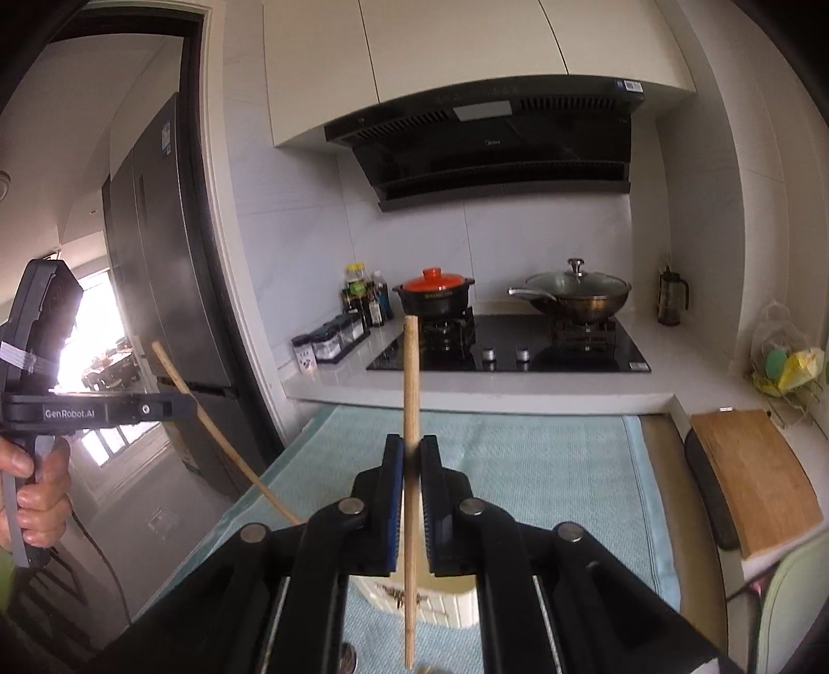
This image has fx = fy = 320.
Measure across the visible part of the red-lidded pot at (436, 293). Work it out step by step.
Actual span ≈ 15.6 cm
Edge pixels: (428, 317), (437, 267)
Apparent span = √((437 − 428)² + (317 − 267)²) = 51 px
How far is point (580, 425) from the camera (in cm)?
59.0
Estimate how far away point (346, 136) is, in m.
0.740
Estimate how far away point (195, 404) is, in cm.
18.4
